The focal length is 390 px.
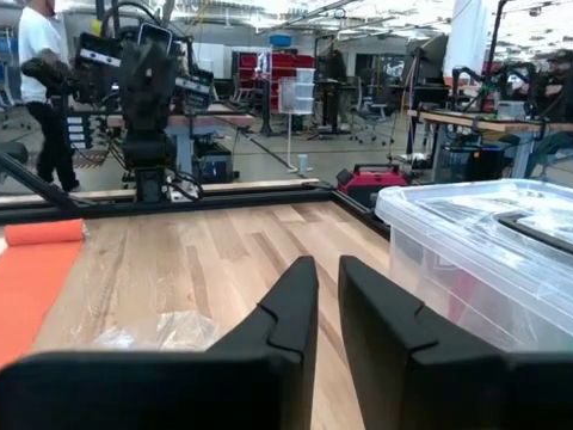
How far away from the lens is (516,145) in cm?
301.0

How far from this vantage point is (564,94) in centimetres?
286.4

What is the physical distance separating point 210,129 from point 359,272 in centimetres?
217.9

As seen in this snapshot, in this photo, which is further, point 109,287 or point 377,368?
point 109,287

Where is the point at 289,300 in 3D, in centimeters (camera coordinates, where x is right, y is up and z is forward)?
(0.1, -1.7, 7.6)

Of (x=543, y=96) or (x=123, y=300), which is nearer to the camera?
(x=123, y=300)

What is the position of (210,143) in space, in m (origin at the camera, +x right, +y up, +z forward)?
(-0.542, 0.508, 2.762)

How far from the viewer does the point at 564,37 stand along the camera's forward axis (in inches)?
144.83

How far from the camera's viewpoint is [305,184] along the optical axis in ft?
2.826

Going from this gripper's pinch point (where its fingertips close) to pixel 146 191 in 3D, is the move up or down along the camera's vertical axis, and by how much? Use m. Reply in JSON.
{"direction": "up", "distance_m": 0.062}

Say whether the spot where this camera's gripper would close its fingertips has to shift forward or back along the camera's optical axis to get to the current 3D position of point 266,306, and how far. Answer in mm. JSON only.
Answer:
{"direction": "back", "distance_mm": 35}

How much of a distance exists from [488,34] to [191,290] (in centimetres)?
388.9

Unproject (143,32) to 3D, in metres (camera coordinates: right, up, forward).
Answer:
(-0.210, 0.267, 0.563)

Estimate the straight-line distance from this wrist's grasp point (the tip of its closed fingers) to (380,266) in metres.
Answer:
0.443

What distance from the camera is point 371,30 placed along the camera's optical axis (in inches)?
198.01

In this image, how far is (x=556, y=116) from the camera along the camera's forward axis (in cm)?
293.0

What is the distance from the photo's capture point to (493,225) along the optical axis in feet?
0.846

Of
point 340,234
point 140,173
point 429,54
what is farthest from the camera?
point 429,54

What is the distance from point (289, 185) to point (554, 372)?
823 mm

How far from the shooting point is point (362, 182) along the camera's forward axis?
8.859 ft

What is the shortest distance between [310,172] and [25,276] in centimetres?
337.6

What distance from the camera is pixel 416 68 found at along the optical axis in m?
3.675

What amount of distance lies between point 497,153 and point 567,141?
49.9 centimetres

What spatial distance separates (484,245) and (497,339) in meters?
0.071

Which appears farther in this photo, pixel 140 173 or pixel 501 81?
pixel 501 81

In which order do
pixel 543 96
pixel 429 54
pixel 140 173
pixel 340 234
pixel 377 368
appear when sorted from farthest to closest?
pixel 429 54
pixel 543 96
pixel 140 173
pixel 340 234
pixel 377 368

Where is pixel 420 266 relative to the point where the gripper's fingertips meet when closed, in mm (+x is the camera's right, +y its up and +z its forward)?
(93, -22, 189)
